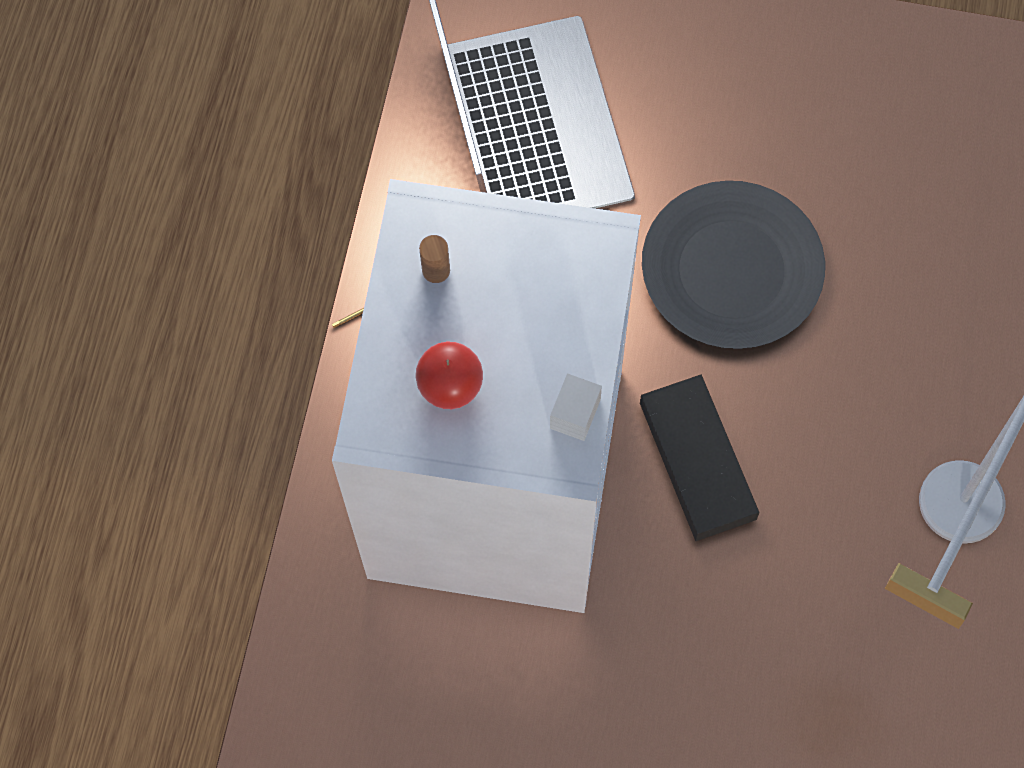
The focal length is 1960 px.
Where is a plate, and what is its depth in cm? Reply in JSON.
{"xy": [733, 264], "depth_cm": 268.3}
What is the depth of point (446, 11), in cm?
283.1
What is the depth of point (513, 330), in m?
2.13
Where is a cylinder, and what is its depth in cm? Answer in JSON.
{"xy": [434, 258], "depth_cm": 209.9}
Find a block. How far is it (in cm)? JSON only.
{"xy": [575, 407], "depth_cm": 205.5}
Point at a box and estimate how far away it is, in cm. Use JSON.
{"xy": [699, 457], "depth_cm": 255.3}
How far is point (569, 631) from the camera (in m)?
2.51
